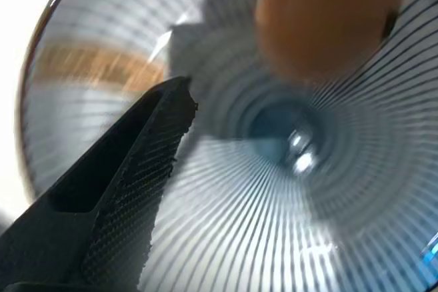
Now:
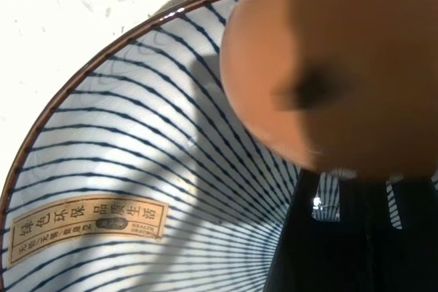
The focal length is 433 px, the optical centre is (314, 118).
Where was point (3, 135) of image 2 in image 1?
[25, 15]
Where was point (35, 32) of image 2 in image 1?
out of view
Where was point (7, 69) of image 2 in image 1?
out of view
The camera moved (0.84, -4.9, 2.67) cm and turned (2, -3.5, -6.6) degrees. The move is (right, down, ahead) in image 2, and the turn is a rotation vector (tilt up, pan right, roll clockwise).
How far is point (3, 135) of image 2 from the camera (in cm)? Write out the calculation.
In image 1: (25, 15)
Lens distortion: small
Corrected for the turn = (25, 15) rotated by (-2, 3.5, 6.6) degrees = (76, 5)
Shift in y = 5 − 135 = -130 px
Pixels from centre = 5 − 118 = -113 px
Depth = (focal length × move down − pixels from centre × move ahead) / shift = (433 × (-4.9) − (-113) × 2.67) / (-130) = (-2121.7 − (-301.71)) / (-130) = -1819.99 / (-130) = 14.0 cm
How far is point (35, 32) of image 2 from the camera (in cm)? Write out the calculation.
In image 1: out of view, so can't triangulate
Estimated depth ≈ 12.7 cm
